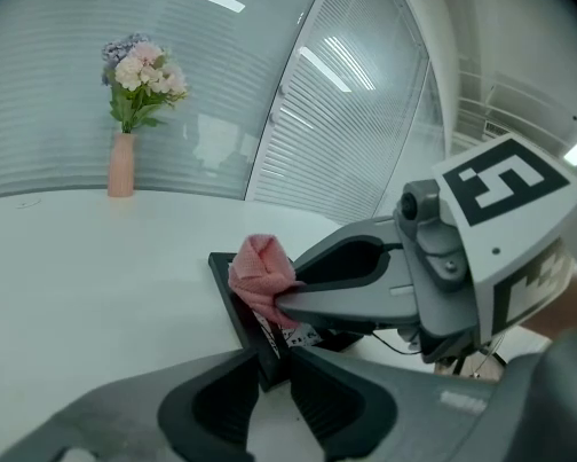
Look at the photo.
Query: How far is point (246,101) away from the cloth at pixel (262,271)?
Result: 517 millimetres.
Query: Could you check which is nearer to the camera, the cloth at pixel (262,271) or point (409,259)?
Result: Point (409,259).
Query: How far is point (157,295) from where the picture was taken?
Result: 119 millimetres.
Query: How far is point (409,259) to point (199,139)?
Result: 509 millimetres.
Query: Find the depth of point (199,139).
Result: 407 millimetres.
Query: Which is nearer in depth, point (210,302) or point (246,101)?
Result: Point (210,302).
